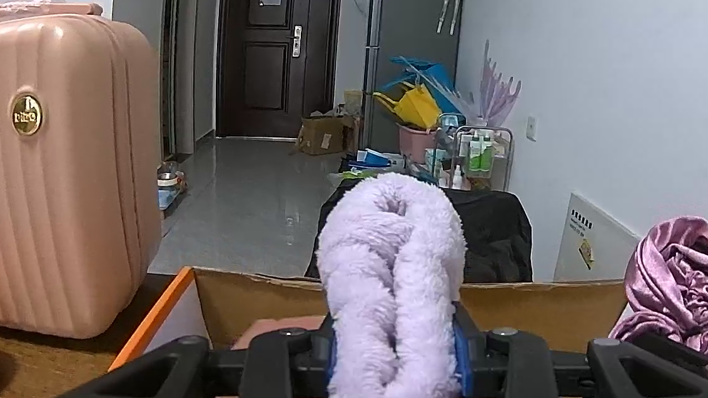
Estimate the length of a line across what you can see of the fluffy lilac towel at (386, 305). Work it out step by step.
Actual span ~ 3.4 cm
Edges: (328, 303), (452, 309)
Span in pixels = sqrt((452 - 328)**2 + (309 - 303)**2) = 124 px
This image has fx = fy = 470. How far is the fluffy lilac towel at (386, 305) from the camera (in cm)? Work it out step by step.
Depth = focal length * actual span / span in pixels = 470 * 3.4 / 124 = 12.9 cm
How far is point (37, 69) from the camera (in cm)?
21.0
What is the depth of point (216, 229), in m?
2.394
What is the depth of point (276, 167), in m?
3.558
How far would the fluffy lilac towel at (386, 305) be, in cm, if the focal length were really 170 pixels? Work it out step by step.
Depth = focal length * actual span / span in pixels = 170 * 3.4 / 124 = 4.7 cm
